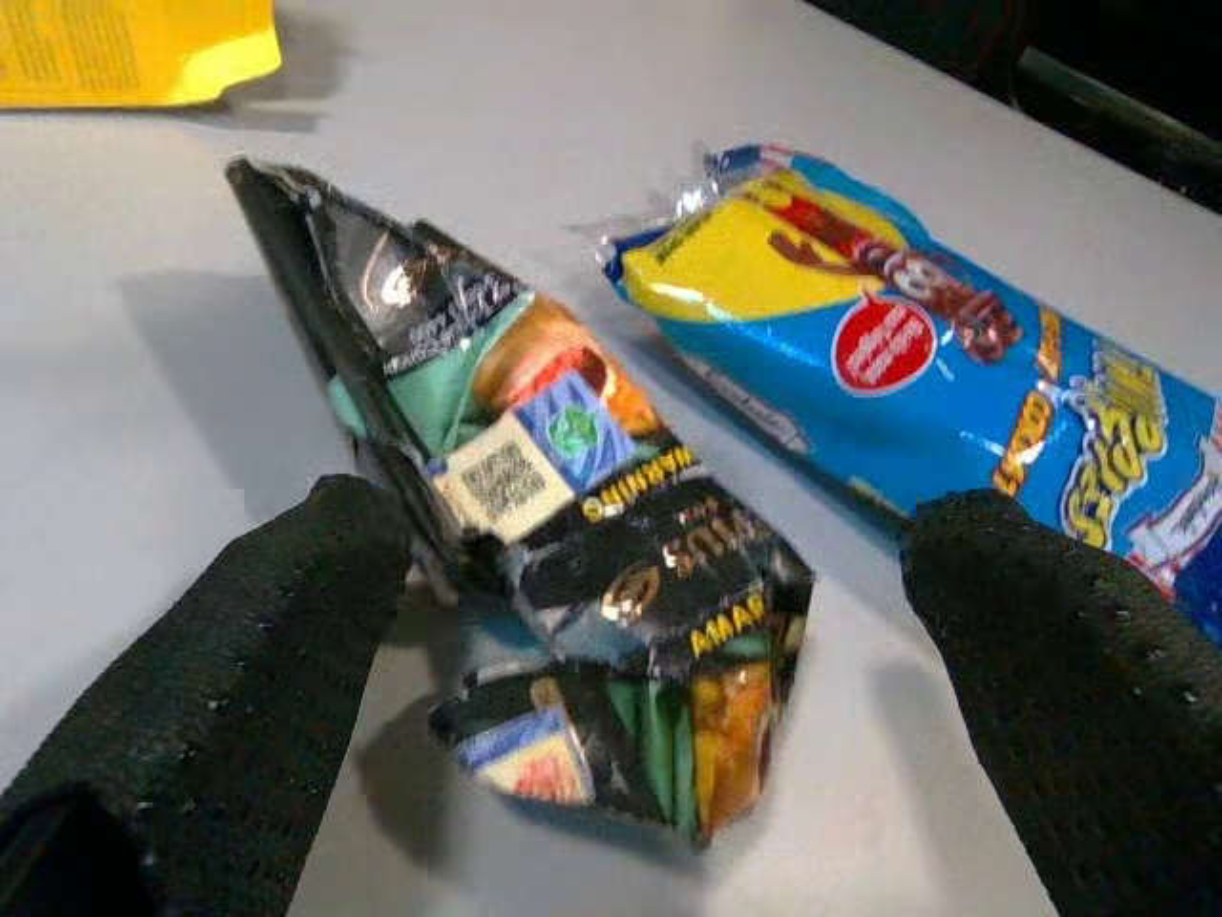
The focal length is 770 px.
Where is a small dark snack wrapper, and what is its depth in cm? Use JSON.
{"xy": [558, 505], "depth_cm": 11.7}
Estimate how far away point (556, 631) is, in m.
0.108
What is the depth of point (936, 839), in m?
0.125
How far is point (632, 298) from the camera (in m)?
0.163
